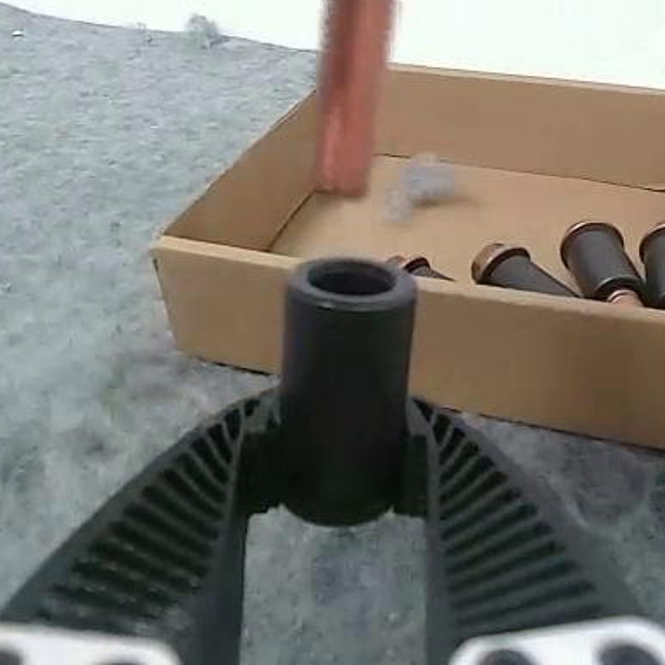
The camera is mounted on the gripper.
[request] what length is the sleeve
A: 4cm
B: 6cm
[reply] A
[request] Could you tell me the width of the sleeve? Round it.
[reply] 2cm
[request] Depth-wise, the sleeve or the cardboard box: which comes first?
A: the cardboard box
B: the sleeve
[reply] B
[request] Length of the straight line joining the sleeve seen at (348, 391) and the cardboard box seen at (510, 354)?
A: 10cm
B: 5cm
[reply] A
